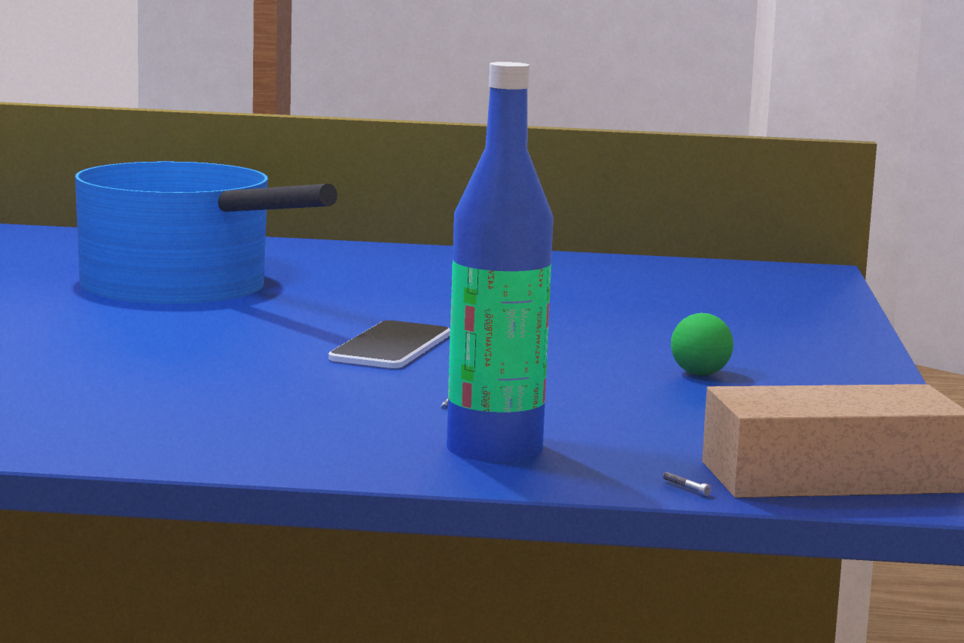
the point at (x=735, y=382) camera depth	1.72 metres.
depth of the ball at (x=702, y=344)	1.71 metres.
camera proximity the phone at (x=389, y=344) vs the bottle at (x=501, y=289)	The bottle.
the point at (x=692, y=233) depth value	2.27 metres.
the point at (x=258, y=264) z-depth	2.01 metres.
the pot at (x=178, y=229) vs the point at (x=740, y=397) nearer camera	The point at (x=740, y=397).
